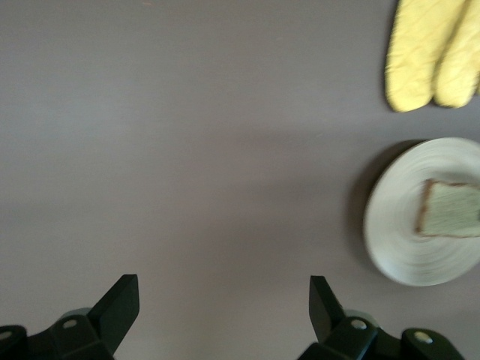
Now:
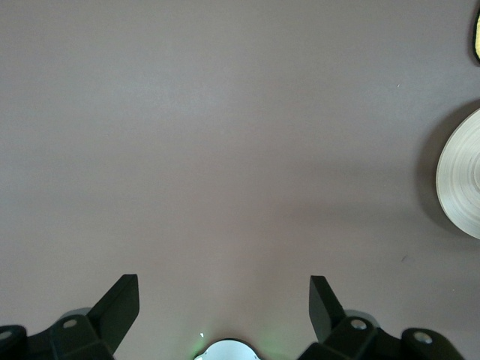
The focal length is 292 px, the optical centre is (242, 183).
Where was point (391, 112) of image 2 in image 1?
[315, 161]
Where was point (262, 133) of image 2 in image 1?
[173, 196]
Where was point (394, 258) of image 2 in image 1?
hidden
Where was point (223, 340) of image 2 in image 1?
out of view
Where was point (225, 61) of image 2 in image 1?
[116, 113]
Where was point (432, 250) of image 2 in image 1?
[365, 297]
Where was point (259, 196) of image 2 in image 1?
[177, 267]
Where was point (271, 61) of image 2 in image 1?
[174, 112]
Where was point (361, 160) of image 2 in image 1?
[287, 215]
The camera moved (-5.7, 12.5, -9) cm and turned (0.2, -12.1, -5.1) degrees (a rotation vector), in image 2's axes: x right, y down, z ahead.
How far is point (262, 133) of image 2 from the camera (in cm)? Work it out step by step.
In image 1: (173, 196)
Lens distortion: small
Without the rotation = (173, 196) rotated by (-0.2, 12.1, 5.1) degrees = (235, 193)
Shift in y = 193 - 133 = 60 px
Pixels from centre = 193 - 183 = 10 px
Depth = (focal length * move down - pixels from centre * move ahead) / shift = (292 * 12.5 - 10 * (-9)) / 60 = (3650 - (-90)) / 60 = 3740 / 60 = 62.3 cm
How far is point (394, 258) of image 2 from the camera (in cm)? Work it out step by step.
In image 1: hidden, so can't triangulate
Depth ≈ 65.5 cm
